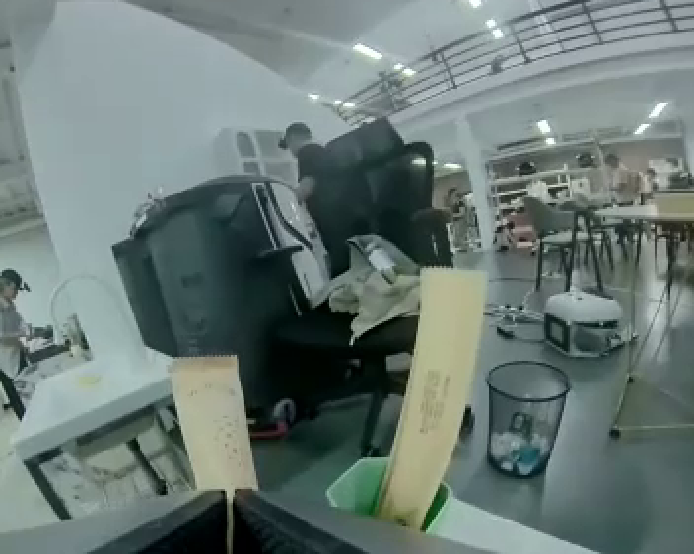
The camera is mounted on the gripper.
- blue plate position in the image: not in frame
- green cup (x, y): x=361, y=487
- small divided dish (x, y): not in view
